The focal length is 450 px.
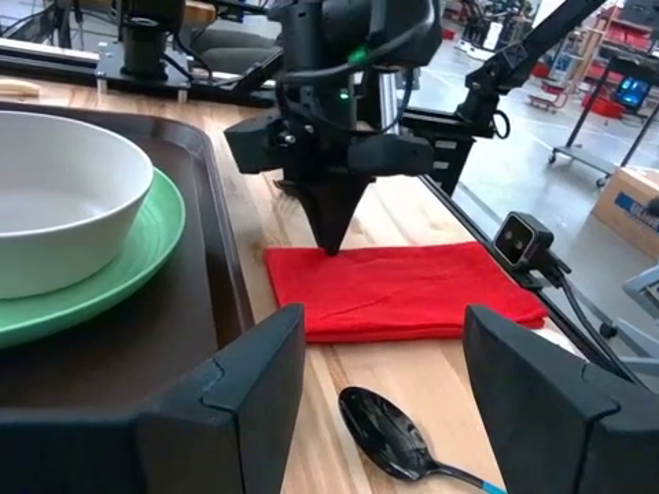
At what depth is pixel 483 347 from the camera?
0.090 m

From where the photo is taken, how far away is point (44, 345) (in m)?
0.273

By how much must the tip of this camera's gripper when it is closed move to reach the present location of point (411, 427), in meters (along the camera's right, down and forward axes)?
(0.033, 0.086, 0.149)

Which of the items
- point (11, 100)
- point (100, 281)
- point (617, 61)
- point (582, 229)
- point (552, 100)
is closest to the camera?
point (100, 281)

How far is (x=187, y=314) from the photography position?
1.042ft

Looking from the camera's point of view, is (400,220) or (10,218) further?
(400,220)

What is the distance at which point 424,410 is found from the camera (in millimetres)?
290

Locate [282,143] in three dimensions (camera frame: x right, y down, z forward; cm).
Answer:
(-3.6, -7.9, 34.2)

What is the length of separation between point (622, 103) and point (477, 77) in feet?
16.496

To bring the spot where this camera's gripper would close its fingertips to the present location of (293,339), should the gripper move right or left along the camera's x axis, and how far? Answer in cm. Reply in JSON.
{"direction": "left", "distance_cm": 2.2}

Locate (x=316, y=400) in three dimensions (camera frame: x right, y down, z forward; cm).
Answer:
(-0.8, 9.6, 27.9)

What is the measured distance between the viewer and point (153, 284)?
33.8 cm

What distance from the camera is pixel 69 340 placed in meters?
0.280

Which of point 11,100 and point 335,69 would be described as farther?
point 11,100

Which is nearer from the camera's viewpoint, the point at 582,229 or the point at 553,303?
the point at 553,303

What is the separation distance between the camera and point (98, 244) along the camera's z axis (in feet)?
0.951

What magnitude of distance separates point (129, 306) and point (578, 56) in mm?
5744

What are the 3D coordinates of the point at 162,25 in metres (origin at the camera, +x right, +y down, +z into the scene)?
(-0.242, -0.322, 0.657)

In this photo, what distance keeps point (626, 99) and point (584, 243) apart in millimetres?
2885

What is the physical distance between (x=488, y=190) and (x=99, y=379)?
340.8cm

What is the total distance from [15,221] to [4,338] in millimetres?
150

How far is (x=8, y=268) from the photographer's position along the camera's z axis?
0.261 metres

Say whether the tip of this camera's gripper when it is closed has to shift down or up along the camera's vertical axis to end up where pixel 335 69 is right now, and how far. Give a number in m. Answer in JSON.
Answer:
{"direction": "up", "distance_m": 0.153}

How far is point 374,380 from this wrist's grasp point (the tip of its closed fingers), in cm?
20.7

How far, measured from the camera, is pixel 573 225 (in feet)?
10.242

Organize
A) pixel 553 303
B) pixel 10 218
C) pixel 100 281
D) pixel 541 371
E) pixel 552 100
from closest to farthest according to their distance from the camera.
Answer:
1. pixel 541 371
2. pixel 100 281
3. pixel 10 218
4. pixel 553 303
5. pixel 552 100
